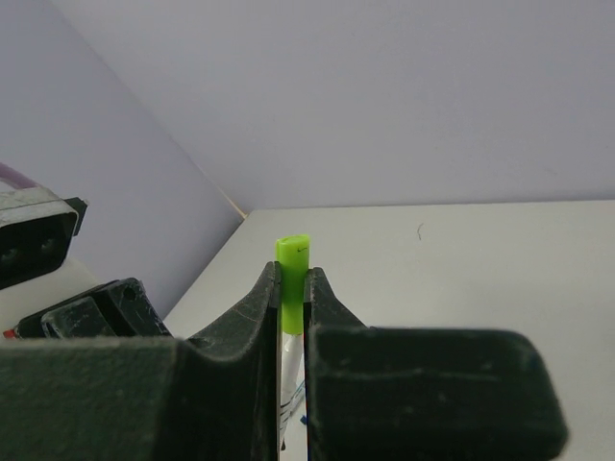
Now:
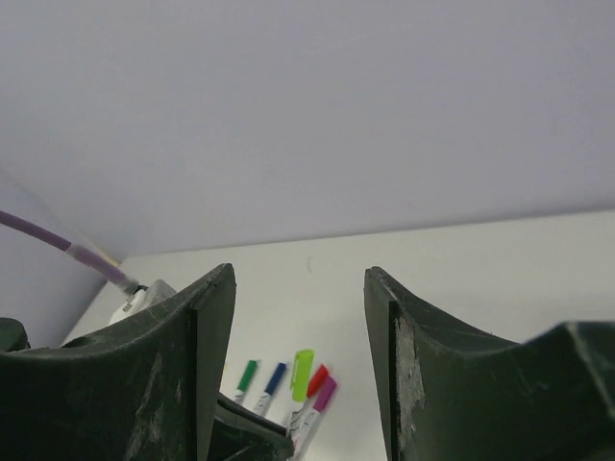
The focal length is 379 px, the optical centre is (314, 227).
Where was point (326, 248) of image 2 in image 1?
[440, 215]
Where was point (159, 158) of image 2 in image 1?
[279, 115]
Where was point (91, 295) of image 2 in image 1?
[224, 242]
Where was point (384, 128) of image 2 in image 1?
[518, 72]
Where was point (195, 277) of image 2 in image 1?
[308, 233]
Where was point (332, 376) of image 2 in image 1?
hidden
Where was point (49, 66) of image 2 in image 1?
[189, 30]
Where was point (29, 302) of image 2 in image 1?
[176, 241]
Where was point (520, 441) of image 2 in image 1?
on the gripper
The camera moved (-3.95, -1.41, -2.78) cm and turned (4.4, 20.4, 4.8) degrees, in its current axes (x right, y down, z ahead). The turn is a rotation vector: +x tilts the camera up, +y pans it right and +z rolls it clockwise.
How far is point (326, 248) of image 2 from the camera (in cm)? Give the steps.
Same point in image 1: (440, 215)
Lens distortion: small
Corrected for the turn = (440, 215) rotated by (-4.4, -20.4, -4.8) degrees = (301, 240)
Shift in x = 301 - 326 = -25 px
Pixels from centre = 301 - 314 = -13 px
Depth = (focal length * move right - pixels from centre * move ahead) / shift = (379 * (-3.95) - (-13) * (-2.78)) / (-25) = (-1497.05 - 36.14) / (-25) = -1533.19 / (-25) = 61.3 cm
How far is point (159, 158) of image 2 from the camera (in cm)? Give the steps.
Same point in image 1: (279, 115)
Lens distortion: small
Corrected for the turn = (279, 115) rotated by (-4.4, -20.4, -4.8) degrees = (125, 146)
Shift in x = 125 - 159 = -34 px
Pixels from centre = 125 - 314 = -189 px
Depth = (focal length * move right - pixels from centre * move ahead) / shift = (379 * (-3.95) - (-189) * (-2.78)) / (-34) = (-1497.05 - 525.42) / (-34) = -2022.47 / (-34) = 59.5 cm
